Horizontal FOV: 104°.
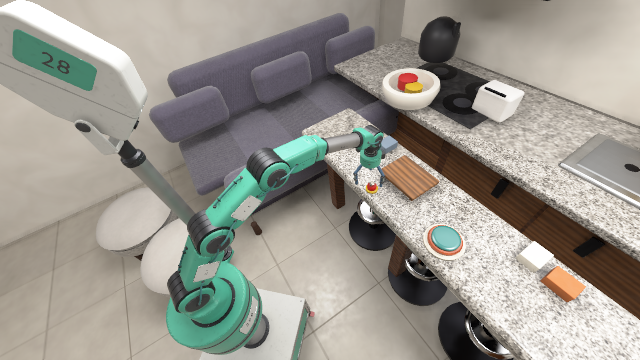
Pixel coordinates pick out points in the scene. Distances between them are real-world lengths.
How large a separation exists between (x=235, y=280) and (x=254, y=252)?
118.7cm

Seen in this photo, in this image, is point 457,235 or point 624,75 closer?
point 457,235

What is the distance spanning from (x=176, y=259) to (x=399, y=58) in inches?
100.15

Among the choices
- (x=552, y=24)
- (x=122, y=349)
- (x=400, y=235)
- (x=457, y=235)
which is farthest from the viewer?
(x=122, y=349)

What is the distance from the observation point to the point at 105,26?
2.052m

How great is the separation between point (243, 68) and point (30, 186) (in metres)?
2.366

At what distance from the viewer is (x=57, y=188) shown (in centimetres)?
257.8

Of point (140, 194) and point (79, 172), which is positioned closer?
point (140, 194)

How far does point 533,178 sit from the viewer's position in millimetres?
1375

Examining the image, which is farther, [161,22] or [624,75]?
[161,22]

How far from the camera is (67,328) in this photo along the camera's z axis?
202.5cm

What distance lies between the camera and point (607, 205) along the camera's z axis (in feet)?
4.033

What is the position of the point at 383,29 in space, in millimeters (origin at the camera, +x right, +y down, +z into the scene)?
(854, -2023, 3414)

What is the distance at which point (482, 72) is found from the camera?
2.090 meters

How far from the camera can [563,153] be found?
1.461 m

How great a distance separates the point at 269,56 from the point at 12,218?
3.014 meters

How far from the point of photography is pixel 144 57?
90.86 inches

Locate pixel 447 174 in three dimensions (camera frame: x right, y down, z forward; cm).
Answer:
(109.9, -4.7, 218.8)

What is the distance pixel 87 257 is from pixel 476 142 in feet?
11.336

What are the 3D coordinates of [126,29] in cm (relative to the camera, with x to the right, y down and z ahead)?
(-162.3, -126.2, 213.0)

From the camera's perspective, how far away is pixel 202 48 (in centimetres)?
250.8

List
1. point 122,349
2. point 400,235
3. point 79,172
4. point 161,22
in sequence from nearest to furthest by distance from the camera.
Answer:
point 400,235, point 122,349, point 161,22, point 79,172

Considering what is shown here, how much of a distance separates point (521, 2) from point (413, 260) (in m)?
1.895
